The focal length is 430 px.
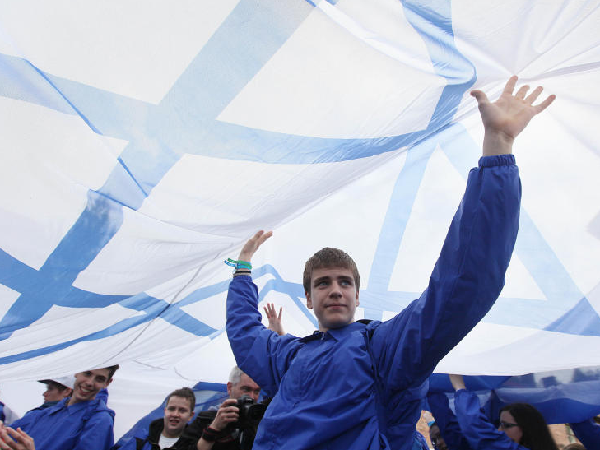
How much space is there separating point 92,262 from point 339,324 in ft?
2.45

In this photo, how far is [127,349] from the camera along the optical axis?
204cm

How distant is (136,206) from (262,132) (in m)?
0.41

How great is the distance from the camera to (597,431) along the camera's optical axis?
2.20m

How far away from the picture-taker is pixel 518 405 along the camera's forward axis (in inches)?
78.1

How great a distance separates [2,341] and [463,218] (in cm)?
141

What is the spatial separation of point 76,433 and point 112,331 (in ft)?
1.58

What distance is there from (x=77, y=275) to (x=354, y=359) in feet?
2.83

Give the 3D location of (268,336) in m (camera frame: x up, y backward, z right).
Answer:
(-0.33, -1.26, -0.09)

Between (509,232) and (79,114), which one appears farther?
(79,114)

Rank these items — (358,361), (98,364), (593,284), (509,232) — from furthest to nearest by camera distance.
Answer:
(98,364)
(593,284)
(358,361)
(509,232)

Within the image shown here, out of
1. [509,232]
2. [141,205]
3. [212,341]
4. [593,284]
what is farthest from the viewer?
[212,341]

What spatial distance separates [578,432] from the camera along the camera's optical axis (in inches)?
88.6

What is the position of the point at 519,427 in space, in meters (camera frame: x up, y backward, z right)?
(-0.94, -1.91, 1.02)

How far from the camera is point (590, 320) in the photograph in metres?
1.59

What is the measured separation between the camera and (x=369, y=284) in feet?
6.79

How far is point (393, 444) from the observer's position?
919 millimetres

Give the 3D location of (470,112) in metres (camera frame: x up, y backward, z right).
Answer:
(0.37, -1.38, 0.56)

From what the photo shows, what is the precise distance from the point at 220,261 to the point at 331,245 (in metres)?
0.56

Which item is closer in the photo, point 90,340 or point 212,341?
point 90,340

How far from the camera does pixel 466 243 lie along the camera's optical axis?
78 centimetres

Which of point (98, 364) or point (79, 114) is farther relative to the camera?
point (98, 364)

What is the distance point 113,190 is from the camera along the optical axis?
1.17m
